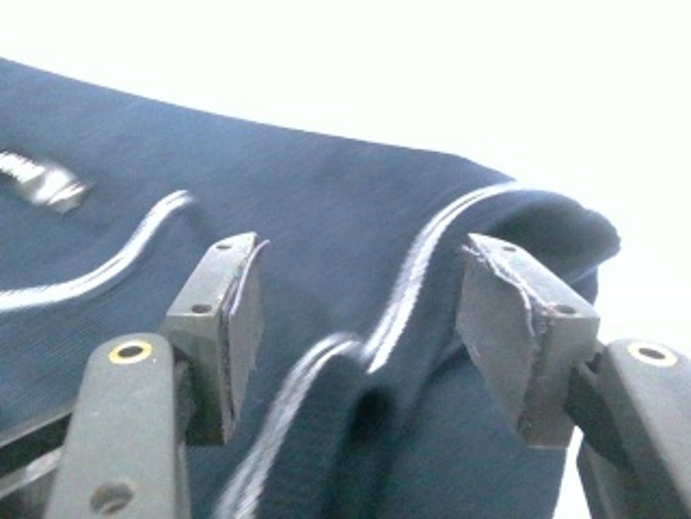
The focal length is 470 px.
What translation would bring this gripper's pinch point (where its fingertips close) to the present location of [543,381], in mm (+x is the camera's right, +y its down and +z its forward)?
(28, 13, -36)

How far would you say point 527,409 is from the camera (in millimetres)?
78

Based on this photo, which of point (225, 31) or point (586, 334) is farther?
point (225, 31)

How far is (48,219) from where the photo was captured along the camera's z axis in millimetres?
215

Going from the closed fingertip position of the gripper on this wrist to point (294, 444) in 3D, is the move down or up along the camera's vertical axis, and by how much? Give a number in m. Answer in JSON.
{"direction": "down", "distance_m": 0.045}

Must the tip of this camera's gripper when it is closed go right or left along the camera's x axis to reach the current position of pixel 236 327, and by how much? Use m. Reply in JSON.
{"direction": "left", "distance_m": 0.023}

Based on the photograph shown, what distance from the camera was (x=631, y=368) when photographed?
0.07m

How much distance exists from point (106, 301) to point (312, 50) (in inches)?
8.91

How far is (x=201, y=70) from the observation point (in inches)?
12.07

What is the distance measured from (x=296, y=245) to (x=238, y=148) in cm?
7.3

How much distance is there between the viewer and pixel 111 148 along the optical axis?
0.796 feet

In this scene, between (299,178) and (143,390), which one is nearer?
(143,390)

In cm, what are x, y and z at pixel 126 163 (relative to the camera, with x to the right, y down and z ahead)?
(-11.3, -4.9, 23.5)

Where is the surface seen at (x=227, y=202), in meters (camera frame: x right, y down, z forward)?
(-0.055, -0.026, 0.215)

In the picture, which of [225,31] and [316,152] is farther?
[225,31]

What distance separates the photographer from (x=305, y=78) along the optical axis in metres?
0.30

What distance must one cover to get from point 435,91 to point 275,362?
0.659ft

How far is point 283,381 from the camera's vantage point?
15.5 cm

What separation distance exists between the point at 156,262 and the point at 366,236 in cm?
8.9

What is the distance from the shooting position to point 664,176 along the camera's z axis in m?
0.24

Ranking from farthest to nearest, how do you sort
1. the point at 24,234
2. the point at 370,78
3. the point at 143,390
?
1. the point at 370,78
2. the point at 24,234
3. the point at 143,390

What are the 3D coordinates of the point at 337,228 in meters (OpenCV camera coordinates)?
(-0.004, -0.014, 0.203)

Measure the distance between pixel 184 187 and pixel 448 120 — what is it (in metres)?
0.15

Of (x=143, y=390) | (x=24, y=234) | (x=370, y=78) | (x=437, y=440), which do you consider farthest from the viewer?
(x=370, y=78)

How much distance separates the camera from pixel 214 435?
0.246 feet

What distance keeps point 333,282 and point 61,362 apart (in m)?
0.10

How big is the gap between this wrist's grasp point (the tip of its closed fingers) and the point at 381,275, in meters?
0.07
